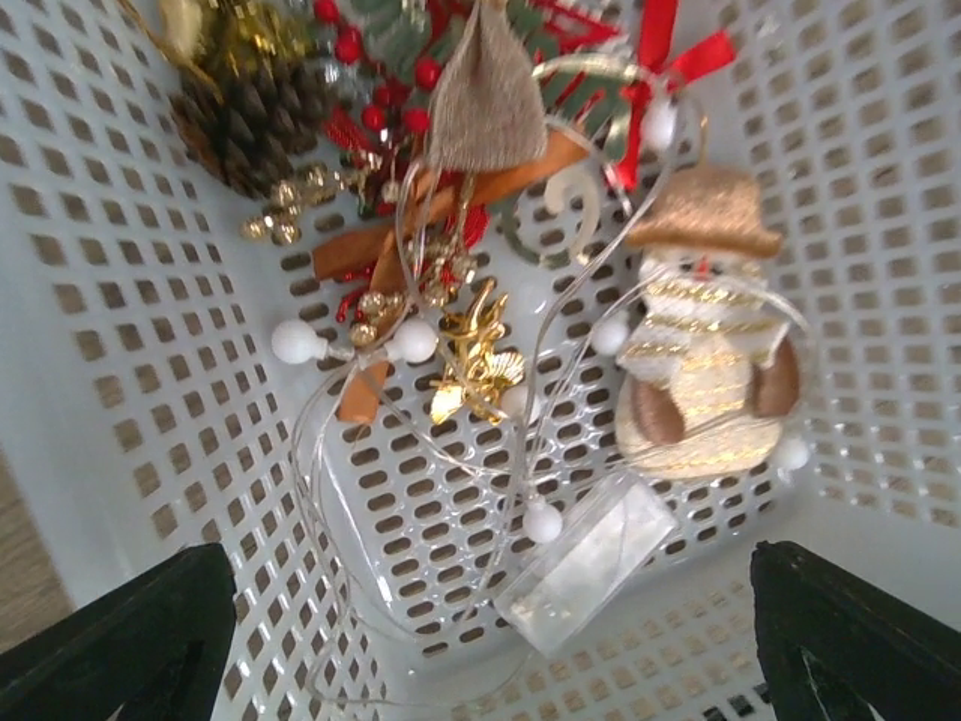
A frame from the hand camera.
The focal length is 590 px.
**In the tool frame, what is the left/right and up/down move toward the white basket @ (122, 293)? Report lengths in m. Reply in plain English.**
It's 0.09 metres left and 0.03 metres up in the gripper's frame.

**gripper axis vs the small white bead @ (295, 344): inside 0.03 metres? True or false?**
False

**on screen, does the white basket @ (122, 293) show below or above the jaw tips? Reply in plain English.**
In the 2D image, the white basket @ (122, 293) is above the jaw tips.

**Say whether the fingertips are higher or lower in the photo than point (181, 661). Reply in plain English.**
The fingertips are higher in the photo.

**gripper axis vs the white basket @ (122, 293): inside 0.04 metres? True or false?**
False

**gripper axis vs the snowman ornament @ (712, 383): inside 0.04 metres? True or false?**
False

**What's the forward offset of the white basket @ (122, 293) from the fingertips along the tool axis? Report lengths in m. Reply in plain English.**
0.06 metres forward.

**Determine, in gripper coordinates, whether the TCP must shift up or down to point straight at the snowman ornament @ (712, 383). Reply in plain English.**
The gripper should go down.

